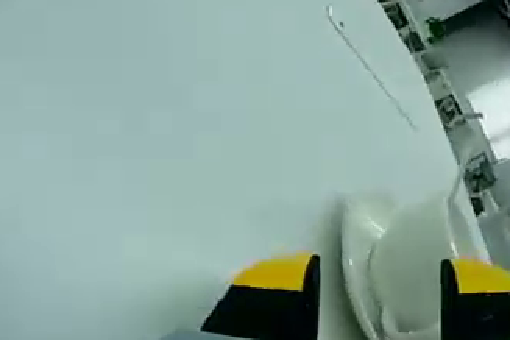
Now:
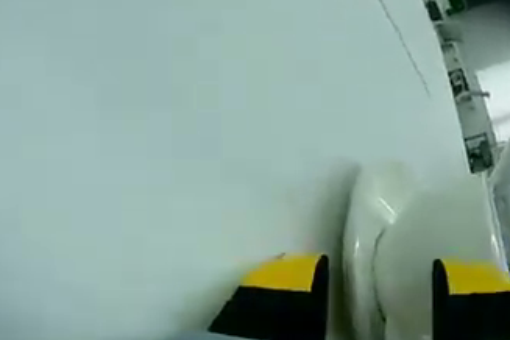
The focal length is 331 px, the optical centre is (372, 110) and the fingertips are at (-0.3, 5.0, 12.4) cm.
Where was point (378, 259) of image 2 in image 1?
[371, 270]
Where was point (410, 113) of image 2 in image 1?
[397, 149]
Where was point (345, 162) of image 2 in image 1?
[335, 193]
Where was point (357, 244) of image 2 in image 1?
[351, 260]
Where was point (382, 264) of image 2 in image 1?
[376, 273]
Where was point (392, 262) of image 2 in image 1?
[384, 271]
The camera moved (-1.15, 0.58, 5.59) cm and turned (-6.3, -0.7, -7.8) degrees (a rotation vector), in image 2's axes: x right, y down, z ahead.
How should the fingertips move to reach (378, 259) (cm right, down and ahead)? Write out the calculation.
Match in image 1: (371, 270)
Lens distortion: too large to triangulate
Estimated depth: about 13.8 cm
Right of the camera: about 0.3 cm
Down from the camera: about 6.7 cm
From the fingertips = (right, down, depth) - fingertips = (0.3, 6.7, 13.8) - (-0.3, 5.0, 12.4) = (0.6, 1.7, 1.4) cm
Between the fingers? maybe
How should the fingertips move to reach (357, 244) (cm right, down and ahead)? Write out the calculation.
Match in image 1: (351, 260)
Lens distortion: too large to triangulate
Estimated depth: about 13.6 cm
Right of the camera: about -0.6 cm
Down from the camera: about 5.8 cm
From the fingertips = (right, down, depth) - fingertips = (-0.6, 5.8, 13.6) - (-0.3, 5.0, 12.4) = (-0.3, 0.8, 1.2) cm
Between the fingers? maybe
